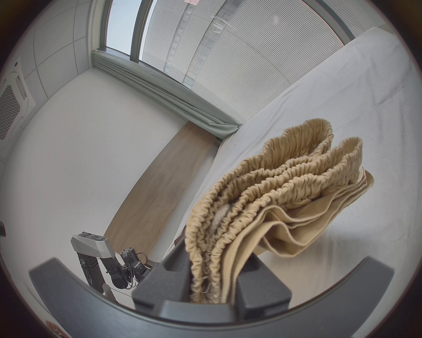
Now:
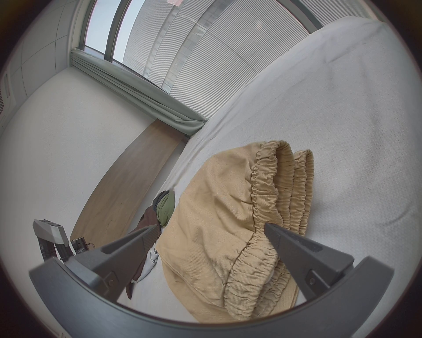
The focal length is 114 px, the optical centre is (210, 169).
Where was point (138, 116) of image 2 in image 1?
[169, 118]
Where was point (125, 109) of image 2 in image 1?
[156, 110]
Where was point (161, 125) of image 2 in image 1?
[193, 127]
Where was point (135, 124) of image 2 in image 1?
[167, 126]
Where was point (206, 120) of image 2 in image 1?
[239, 124]
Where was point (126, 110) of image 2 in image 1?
[157, 112]
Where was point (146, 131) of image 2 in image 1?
[179, 134]
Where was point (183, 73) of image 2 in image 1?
[216, 76]
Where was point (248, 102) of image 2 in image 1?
[300, 120]
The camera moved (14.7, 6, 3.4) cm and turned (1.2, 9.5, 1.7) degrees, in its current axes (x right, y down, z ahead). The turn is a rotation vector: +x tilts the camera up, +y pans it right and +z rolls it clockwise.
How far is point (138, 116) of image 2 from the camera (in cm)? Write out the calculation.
In image 1: (169, 118)
Lens distortion: too large to triangulate
Estimated depth ≈ 113.0 cm
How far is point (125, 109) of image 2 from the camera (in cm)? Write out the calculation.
In image 1: (156, 110)
Lens distortion: too large to triangulate
Estimated depth ≈ 106.0 cm
